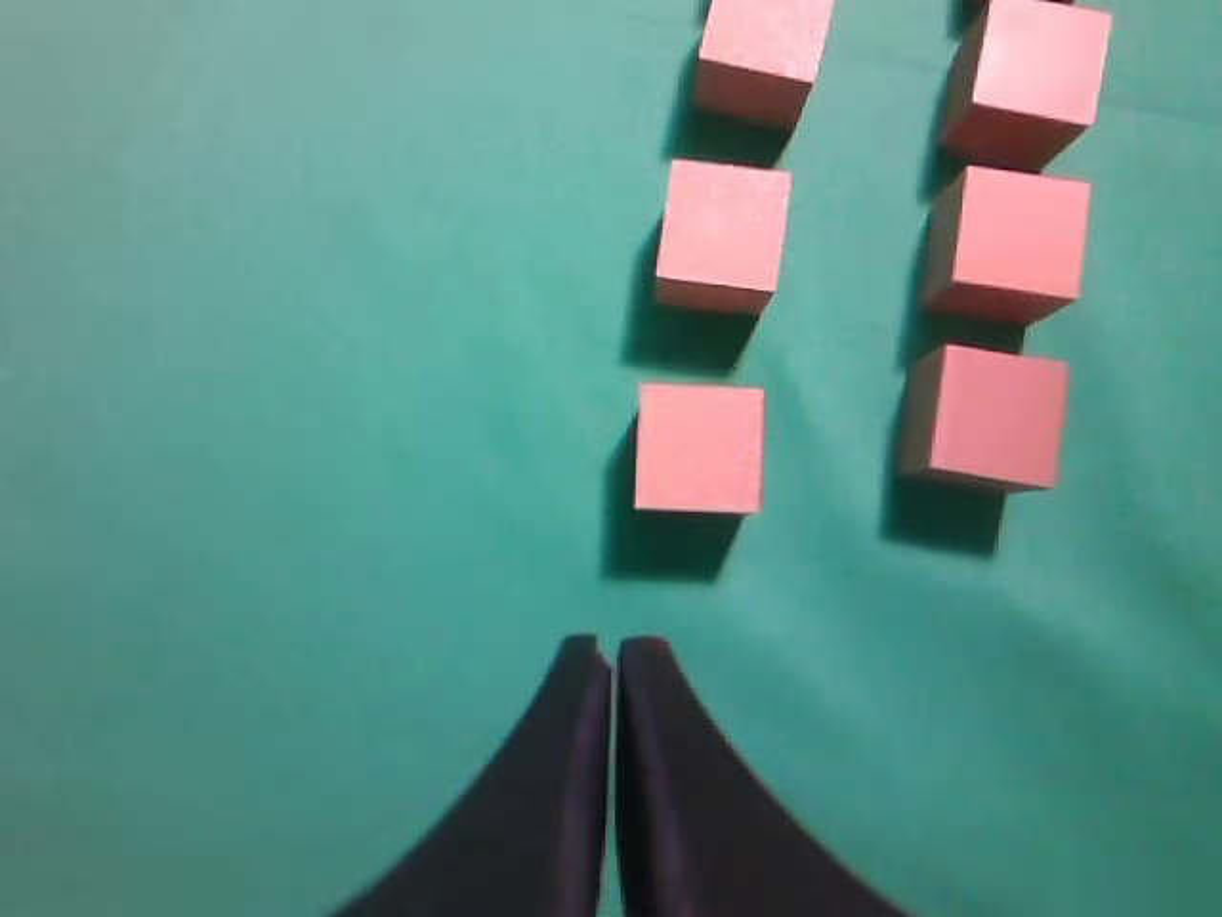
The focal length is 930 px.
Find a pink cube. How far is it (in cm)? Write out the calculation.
Location: (697, 430)
Edges: (639, 445), (763, 452)
Apparent size = √((763 − 639)² + (452 − 445)²) = 124 px
Actual size ≈ 3.0 cm
Depth = focal length × actual size / apparent size = 930 × 3.0 / 124 = 22.5 cm
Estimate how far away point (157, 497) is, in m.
0.255
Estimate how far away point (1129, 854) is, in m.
0.241
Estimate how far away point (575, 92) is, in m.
0.269
